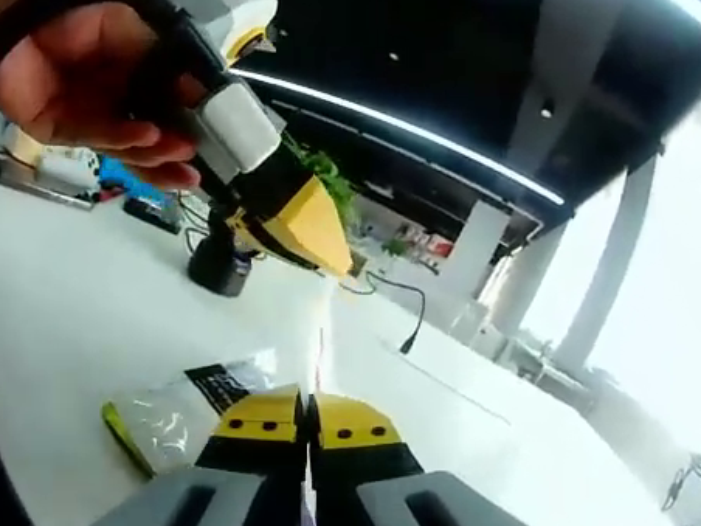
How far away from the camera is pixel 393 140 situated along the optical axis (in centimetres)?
450.1

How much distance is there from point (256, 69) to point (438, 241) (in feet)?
12.912

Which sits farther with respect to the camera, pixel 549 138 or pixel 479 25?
pixel 549 138

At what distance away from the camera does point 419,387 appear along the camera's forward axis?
465 millimetres

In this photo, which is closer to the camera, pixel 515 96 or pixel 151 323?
pixel 151 323

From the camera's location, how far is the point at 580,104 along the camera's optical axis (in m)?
1.997

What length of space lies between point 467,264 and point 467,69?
10.744 ft

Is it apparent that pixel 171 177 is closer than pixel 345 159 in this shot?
Yes

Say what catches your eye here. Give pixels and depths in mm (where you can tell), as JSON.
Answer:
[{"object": "thin clear sheet", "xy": [318, 360]}, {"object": "desk", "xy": [53, 329], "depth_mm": 148}, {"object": "flat packet", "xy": [185, 407], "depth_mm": 154}]

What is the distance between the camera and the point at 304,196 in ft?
0.432

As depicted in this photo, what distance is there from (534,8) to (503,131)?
1.678 m

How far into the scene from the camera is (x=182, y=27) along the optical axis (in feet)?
0.304

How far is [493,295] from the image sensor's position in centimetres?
523.6

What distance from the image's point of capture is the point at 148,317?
0.246 m

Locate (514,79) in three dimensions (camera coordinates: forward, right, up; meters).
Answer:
(2.236, 1.447, 1.503)

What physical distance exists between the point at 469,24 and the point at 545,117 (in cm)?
113.3

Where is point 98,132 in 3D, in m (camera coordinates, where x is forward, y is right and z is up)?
(0.100, -0.106, 0.053)

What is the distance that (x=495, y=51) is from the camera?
205.8 centimetres
